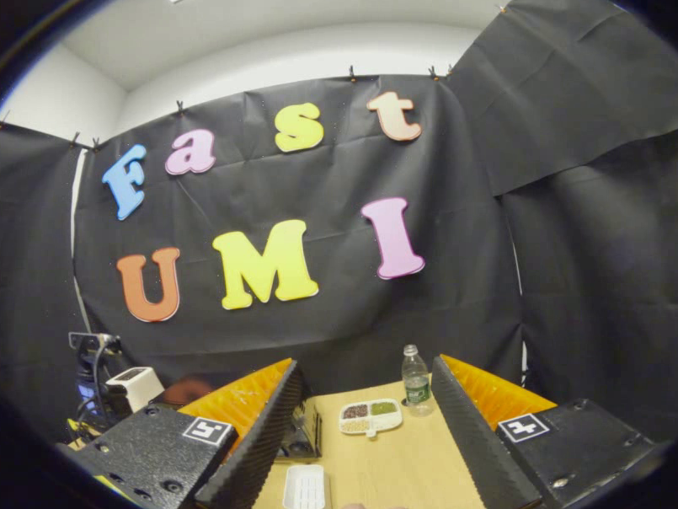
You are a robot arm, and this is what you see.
1. Between the divided snack dish seen at (371, 416) and the surface at (472, 71), how far is it?
A: 14 centimetres B: 132 centimetres C: 29 centimetres D: 62 centimetres
B
2. Between the surface at (142, 192) and the surface at (505, 262), how far is it?
A: 64 centimetres B: 29 centimetres C: 141 centimetres D: 13 centimetres
C
3. Between the surface at (220, 250) and the surface at (160, 199), how far is it?
A: 18 centimetres B: 36 centimetres
B
4. Between the surface at (420, 261) and the surface at (262, 103), how far is it?
A: 91 centimetres B: 59 centimetres
A
